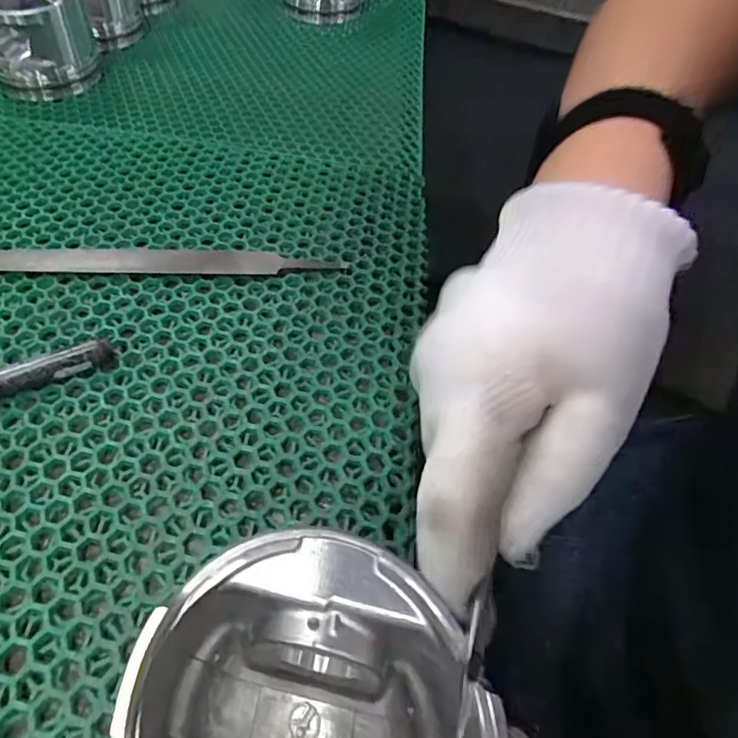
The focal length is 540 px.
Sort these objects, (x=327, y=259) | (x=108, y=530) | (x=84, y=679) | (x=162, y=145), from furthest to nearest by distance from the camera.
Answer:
(x=162, y=145)
(x=327, y=259)
(x=108, y=530)
(x=84, y=679)

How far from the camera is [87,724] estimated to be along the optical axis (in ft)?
0.640

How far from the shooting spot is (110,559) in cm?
22.4

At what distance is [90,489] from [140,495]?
0.074 feet

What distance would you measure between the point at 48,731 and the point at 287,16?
63.2cm

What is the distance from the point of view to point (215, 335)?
0.295m

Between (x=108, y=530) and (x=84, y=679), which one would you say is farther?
(x=108, y=530)

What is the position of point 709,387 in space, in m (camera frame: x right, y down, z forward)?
(0.178, 0.007, 0.318)

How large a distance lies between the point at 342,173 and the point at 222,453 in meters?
0.242

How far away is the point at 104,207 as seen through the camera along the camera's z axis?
33.8 centimetres

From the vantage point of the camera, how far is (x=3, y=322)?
27.8cm

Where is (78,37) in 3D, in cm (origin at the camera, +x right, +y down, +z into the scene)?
(-25.3, -28.8, 40.5)

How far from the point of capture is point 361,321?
31.6 cm

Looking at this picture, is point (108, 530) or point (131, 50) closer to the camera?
point (108, 530)

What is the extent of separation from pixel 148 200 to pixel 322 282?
0.469 ft

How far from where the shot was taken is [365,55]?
52.6 cm

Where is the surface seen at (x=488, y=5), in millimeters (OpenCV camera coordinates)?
(145, -447, 629)

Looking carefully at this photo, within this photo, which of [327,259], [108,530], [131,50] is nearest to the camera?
[108,530]

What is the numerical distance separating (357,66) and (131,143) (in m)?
0.249

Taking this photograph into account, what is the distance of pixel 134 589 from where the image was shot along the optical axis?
0.725 ft

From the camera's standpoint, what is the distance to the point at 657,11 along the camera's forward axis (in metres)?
0.247

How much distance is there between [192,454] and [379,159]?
11.05 inches

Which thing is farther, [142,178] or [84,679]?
[142,178]
